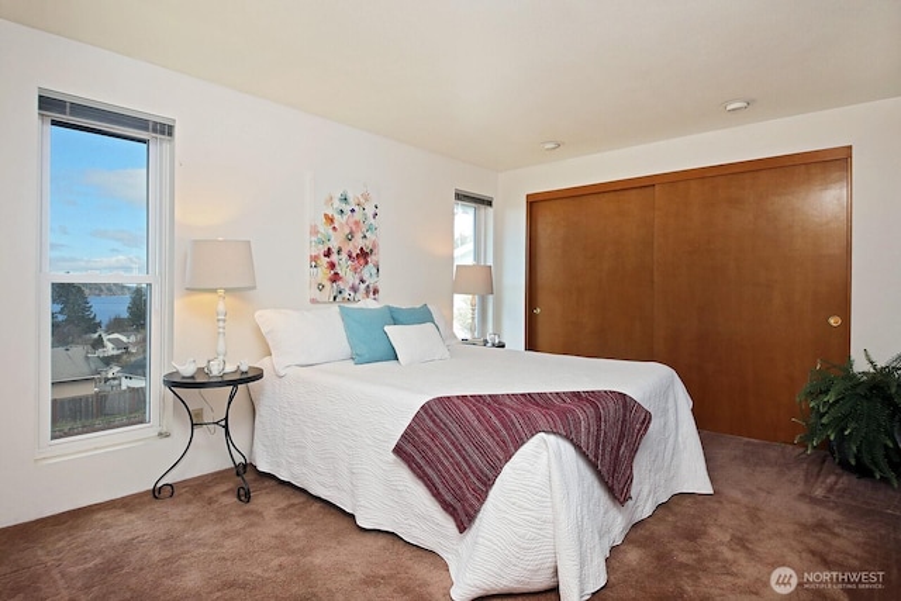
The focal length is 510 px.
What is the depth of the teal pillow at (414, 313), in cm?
354.0
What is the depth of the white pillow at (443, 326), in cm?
392.6
